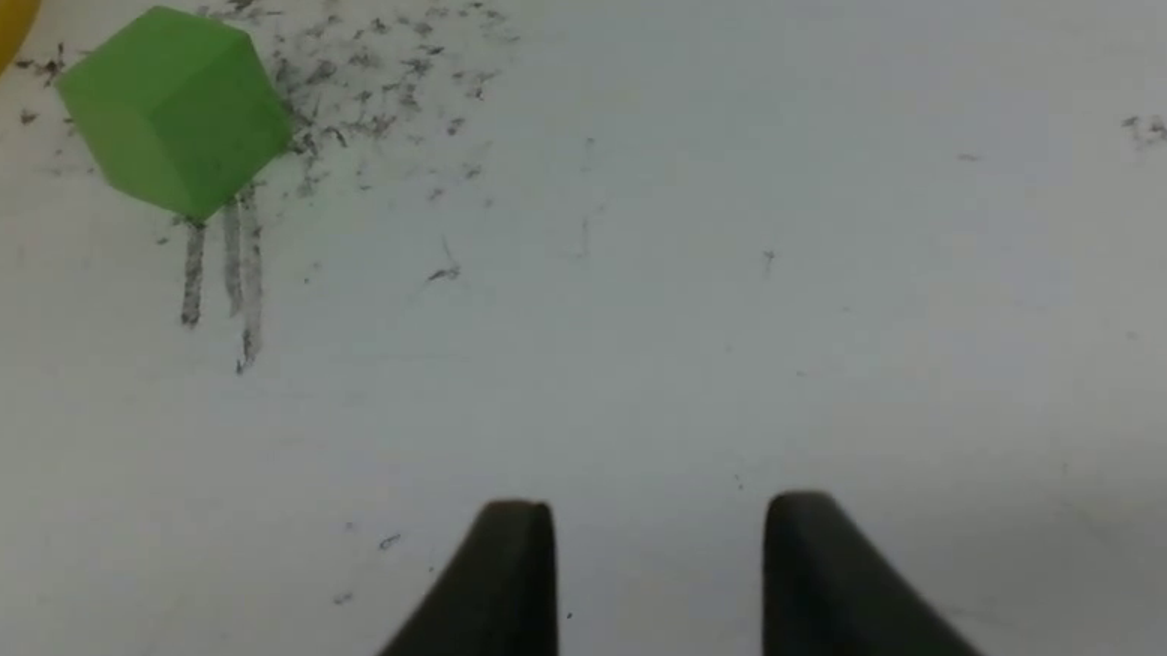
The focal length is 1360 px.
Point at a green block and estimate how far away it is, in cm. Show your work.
Position in the image: (171, 99)
Endpoints: (120, 32), (239, 190)
Span in the image = sqrt((239 - 120)^2 + (190 - 32)^2) = 198 px
Physical span: about 4.7 cm
Depth = focal length * physical span / span in the image = 1360 * 4.7 / 198 = 32.3 cm
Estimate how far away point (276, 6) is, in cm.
39.6
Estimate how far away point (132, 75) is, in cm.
31.8
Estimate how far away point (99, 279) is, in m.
0.321
